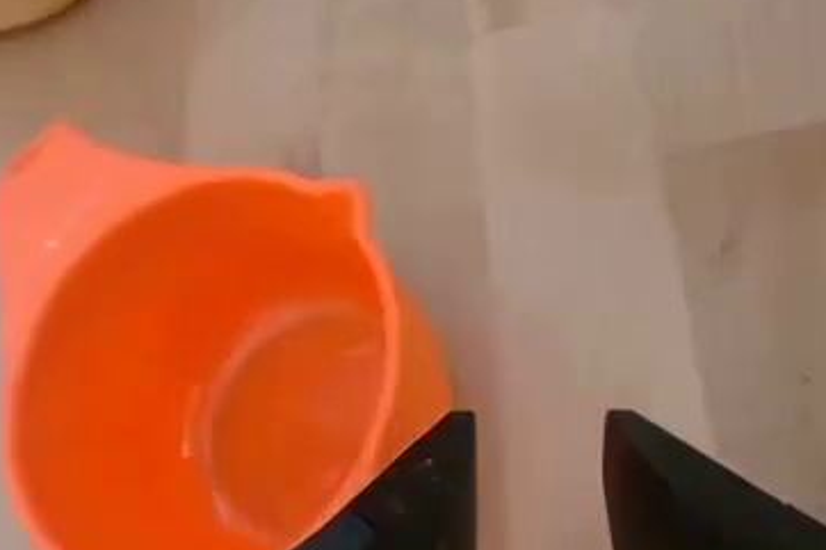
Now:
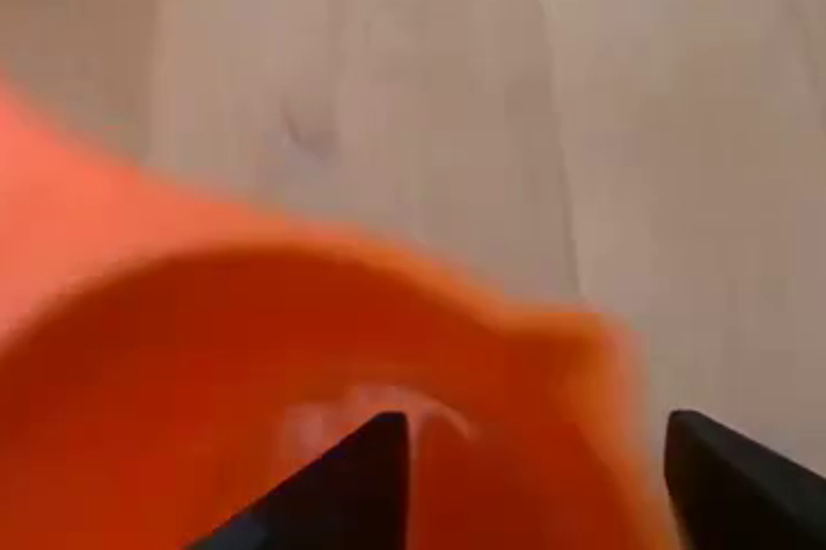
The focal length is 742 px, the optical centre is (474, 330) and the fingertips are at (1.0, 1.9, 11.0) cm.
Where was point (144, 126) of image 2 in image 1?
[184, 151]
